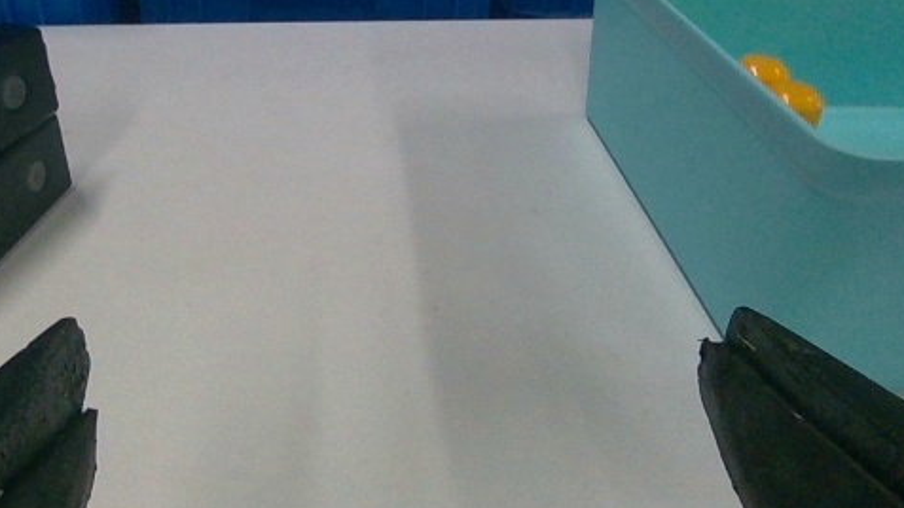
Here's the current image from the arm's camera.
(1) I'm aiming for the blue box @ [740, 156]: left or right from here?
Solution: Right.
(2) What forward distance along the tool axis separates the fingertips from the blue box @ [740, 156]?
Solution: 6.0 in.
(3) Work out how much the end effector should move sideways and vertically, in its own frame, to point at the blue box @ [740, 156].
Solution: Right 5.1 in / down 2.5 in.
